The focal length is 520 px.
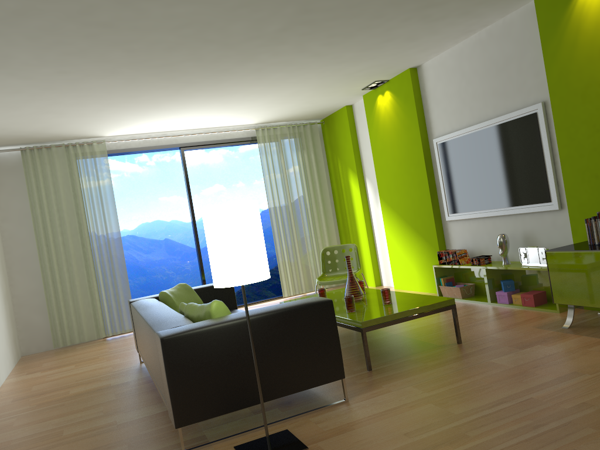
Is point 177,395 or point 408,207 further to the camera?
point 408,207

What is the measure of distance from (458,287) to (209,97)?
11.3 feet

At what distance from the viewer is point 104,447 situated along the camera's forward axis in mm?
2999

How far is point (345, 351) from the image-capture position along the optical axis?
4212 millimetres

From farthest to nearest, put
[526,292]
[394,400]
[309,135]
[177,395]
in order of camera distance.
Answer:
[309,135]
[526,292]
[394,400]
[177,395]

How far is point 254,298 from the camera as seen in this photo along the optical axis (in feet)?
45.3

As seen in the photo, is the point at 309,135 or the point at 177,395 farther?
the point at 309,135

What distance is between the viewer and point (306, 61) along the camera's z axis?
5.06m

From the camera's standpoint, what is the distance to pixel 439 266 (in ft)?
18.7

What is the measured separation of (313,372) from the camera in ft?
9.82

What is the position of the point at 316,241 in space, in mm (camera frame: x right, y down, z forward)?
(247, 247, 7961)

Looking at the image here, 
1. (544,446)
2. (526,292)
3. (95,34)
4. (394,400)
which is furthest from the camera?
(526,292)

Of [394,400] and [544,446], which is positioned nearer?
[544,446]

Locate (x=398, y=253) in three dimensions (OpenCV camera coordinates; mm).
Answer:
(1284, 370, 6760)

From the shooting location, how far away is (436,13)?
4.36 metres

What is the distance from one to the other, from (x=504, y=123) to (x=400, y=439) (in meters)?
3.42

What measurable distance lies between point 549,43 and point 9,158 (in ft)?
20.4

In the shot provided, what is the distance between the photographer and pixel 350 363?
12.7ft

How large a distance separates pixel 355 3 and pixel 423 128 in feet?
7.91

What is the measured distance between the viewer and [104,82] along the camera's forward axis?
186 inches

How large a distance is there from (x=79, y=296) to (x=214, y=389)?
15.0ft

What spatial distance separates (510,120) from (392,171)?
6.44 ft

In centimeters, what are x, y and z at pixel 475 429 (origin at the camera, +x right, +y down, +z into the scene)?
(83, 96, 245)
